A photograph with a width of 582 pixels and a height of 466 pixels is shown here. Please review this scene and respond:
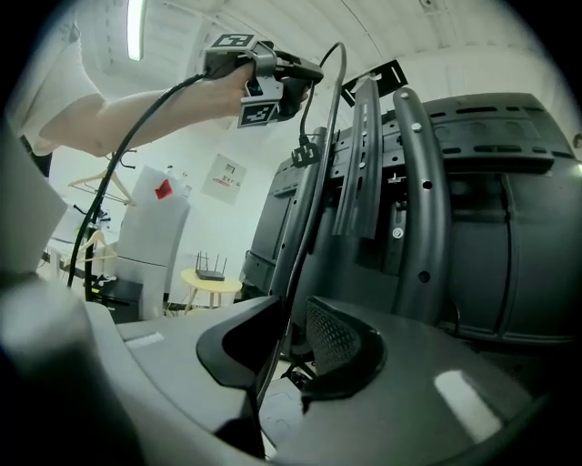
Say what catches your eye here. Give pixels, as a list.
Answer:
- cable [320,186]

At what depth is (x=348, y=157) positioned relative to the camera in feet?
0.839

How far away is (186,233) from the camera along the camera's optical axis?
1420mm

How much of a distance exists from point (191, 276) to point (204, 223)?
756 mm

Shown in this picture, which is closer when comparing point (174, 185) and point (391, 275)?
point (391, 275)

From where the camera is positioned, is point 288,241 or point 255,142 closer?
point 288,241

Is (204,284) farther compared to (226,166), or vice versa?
(226,166)

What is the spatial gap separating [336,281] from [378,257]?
0.094 metres

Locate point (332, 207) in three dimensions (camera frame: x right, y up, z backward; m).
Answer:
(0.096, 0.056, -0.320)

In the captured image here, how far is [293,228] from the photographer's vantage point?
253 mm

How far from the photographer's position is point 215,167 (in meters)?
1.580

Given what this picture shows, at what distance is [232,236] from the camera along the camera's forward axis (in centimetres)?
180.6

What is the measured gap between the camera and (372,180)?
0.654 ft

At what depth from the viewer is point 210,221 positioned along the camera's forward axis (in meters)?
1.603

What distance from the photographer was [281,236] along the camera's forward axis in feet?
1.685

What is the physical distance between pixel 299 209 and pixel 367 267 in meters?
0.161

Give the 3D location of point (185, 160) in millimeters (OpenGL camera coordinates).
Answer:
(-1341, 892, -1372)

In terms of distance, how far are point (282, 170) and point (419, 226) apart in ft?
2.341
